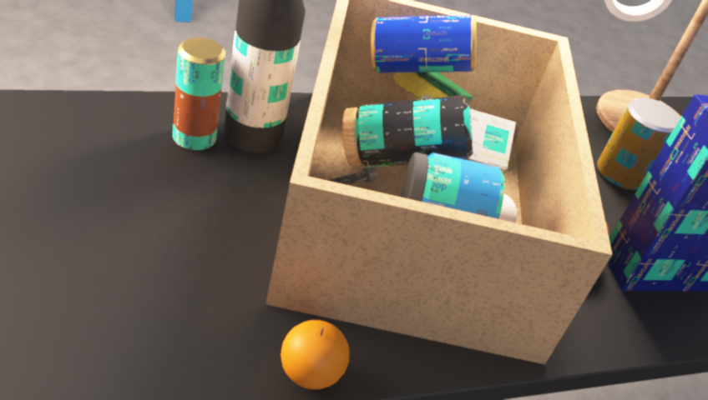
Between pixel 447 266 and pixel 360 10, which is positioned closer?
pixel 447 266

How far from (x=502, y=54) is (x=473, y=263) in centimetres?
38.9

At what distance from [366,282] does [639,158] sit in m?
0.480

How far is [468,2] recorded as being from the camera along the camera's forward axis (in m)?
3.033

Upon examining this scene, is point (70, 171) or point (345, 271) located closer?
point (345, 271)

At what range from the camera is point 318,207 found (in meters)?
0.714

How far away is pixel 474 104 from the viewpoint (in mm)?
1081

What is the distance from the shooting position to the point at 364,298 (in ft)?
2.588

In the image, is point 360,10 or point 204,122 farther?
point 360,10

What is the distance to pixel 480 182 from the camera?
0.802m

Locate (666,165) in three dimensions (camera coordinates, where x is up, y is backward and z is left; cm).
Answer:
(3.8, -86.1, -34.3)

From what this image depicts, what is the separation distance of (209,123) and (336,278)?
0.933ft

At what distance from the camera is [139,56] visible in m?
2.328

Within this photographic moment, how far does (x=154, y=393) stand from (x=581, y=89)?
90.48 inches

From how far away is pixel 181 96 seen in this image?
35.92 inches

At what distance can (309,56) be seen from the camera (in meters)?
2.519

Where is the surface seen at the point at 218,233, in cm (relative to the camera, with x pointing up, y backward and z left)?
(-3.7, -87.0, 15.0)

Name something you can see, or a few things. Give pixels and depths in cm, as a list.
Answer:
- can (423, 44): 91.2 cm
